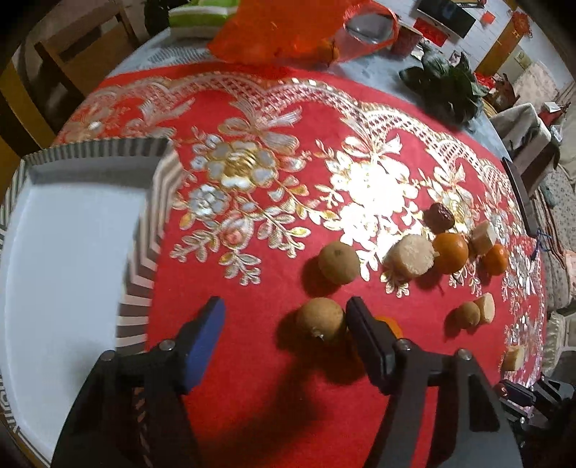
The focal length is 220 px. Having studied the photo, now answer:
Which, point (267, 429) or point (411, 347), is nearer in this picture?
point (411, 347)

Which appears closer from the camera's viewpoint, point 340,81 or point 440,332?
point 440,332

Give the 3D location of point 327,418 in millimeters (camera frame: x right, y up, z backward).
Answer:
(27, -115, -108)

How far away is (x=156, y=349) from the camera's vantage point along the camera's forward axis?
0.070 meters

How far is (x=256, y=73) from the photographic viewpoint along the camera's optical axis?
0.640ft

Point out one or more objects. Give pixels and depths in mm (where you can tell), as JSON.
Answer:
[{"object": "orange", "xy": [390, 325]}, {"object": "brown round fruit", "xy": [320, 318], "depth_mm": 107}]

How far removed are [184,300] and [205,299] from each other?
0.013 metres

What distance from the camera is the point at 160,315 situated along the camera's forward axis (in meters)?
0.116

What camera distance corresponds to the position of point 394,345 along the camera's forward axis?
0.237 feet

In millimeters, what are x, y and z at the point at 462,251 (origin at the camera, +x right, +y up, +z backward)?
(130, -6, -125)

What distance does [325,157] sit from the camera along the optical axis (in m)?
0.168

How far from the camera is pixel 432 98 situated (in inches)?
9.20

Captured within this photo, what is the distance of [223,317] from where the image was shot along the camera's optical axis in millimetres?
112

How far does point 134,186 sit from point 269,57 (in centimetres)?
21.7

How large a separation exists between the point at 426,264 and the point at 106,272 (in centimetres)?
22.2

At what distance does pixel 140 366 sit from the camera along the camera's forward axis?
0.061m

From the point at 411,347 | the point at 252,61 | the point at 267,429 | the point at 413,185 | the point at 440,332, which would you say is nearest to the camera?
the point at 411,347

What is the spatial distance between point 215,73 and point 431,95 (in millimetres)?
317
